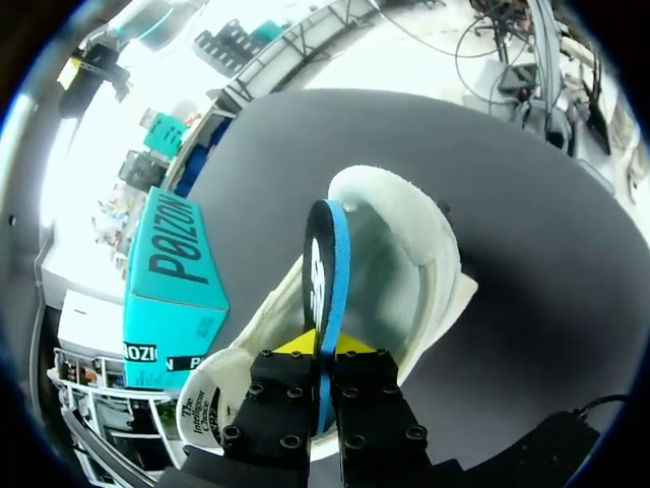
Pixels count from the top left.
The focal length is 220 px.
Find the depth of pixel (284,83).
About 236.0 cm.
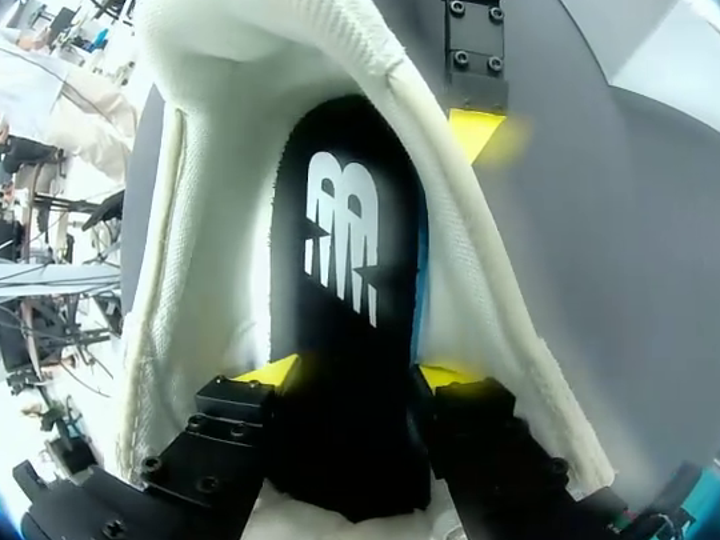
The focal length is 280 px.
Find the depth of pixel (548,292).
About 11.2 cm.
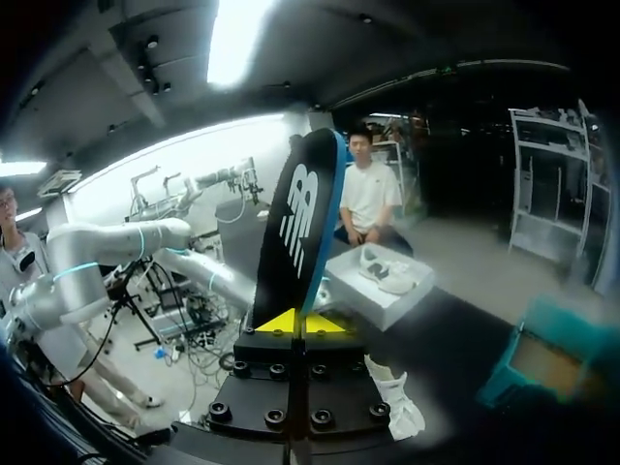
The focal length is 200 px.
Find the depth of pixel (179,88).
About 255.0 cm.
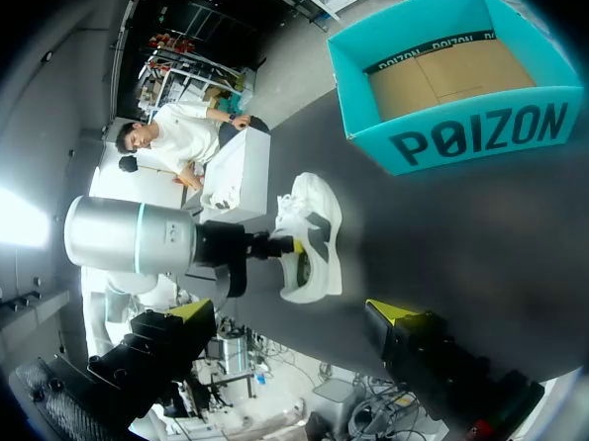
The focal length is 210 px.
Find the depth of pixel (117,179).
About 348.3 cm.
